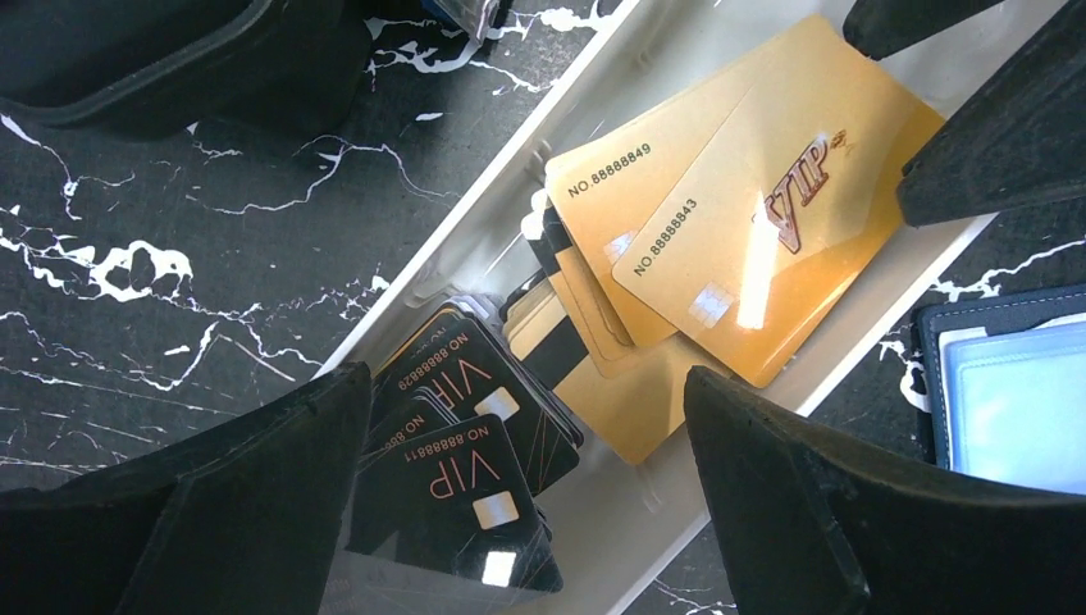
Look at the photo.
The estimated width of the VIP card at pixel (x=775, y=221) is 5 centimeters.
Depth comparison of the card holder at pixel (x=1000, y=342) and the long white tray: the farther is the card holder.
Based on the photo, the length of the VIP card at pixel (x=775, y=221) is estimated at 9 centimeters.
